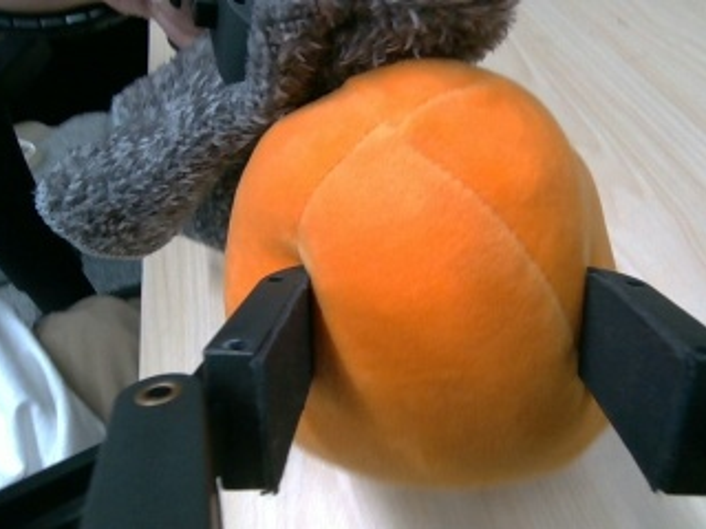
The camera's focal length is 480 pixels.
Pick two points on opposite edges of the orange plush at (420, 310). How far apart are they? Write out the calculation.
Real size ≈ 8.3 cm
Edges: (420, 60), (420, 483)
Apparent size = 483 - 60 = 423 px
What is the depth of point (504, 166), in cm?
8.5
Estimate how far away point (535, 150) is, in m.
0.088
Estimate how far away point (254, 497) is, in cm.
17.9
